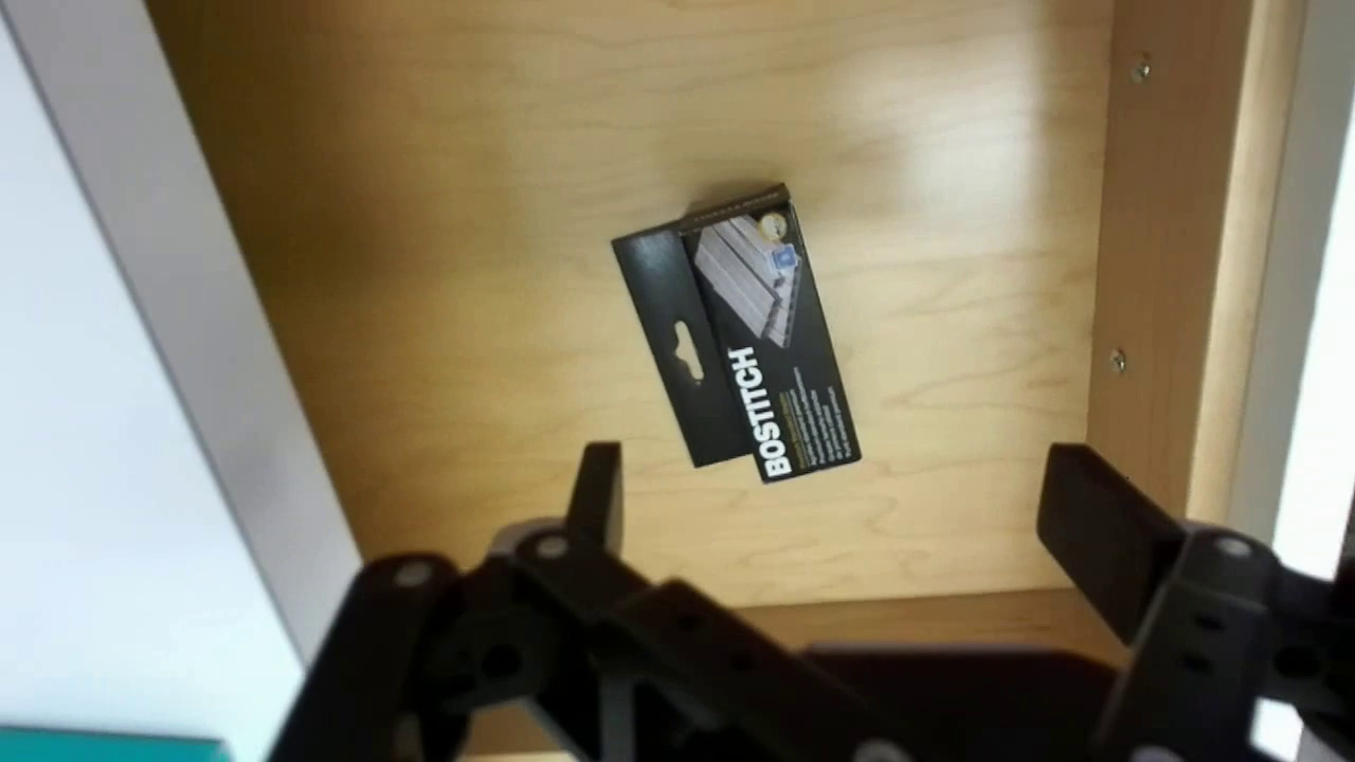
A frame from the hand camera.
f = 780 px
* **the desk @ 94,423 distance from viewpoint:** 0.184 m
* **the drawer @ 1159,264 distance from viewpoint:** 0.251 m
* **the black box @ 741,332 distance from viewpoint:** 0.305 m
* **the black box @ 741,332 estimated length:** 0.117 m
* **the black box @ 741,332 width (real):** 0.070 m
